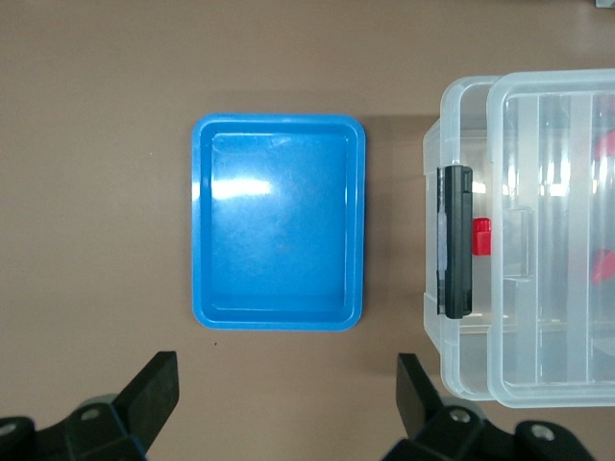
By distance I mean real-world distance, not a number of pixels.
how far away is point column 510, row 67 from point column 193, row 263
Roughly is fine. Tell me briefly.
Somewhere around 59 cm.
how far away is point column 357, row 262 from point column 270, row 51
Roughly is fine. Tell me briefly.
Somewhere around 36 cm.
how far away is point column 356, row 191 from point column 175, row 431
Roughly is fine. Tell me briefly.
Somewhere around 50 cm.
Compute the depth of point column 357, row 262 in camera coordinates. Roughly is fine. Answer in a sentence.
I'd estimate 58 cm.
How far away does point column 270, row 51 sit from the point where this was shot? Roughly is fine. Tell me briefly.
Approximately 58 cm.
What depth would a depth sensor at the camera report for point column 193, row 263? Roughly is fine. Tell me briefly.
Estimated at 58 cm.
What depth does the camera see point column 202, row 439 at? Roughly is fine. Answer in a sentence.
The camera is 62 cm from point column 202, row 439.
